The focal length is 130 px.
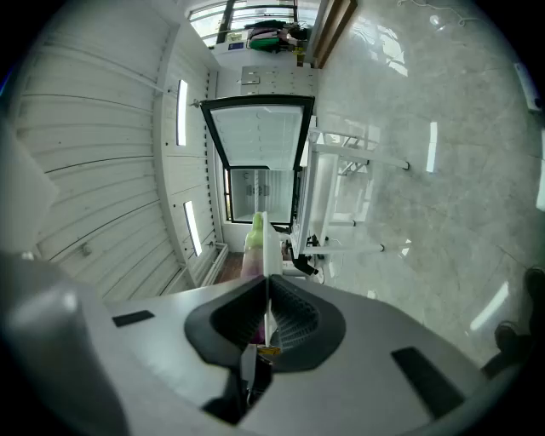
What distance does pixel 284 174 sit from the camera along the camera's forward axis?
3.379 feet

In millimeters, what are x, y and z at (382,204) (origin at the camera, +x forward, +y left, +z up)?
(951, -988, 100)

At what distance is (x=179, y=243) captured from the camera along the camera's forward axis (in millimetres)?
2180

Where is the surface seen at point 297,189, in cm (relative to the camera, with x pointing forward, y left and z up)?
(90.7, -17.8, 19.1)

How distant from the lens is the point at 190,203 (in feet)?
7.389

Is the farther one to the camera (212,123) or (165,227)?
(165,227)

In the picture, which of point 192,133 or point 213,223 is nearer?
point 192,133

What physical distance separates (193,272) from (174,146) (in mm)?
2914

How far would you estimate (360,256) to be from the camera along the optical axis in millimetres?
1223

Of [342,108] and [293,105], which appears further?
[342,108]

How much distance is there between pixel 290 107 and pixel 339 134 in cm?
133.2

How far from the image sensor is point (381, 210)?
0.974 metres

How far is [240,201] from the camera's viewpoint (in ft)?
3.381

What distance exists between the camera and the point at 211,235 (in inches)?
157.15

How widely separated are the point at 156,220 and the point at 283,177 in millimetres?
2272

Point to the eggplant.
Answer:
[252, 249]

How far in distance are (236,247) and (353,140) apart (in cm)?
437.9

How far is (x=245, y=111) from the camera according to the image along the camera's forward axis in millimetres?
448
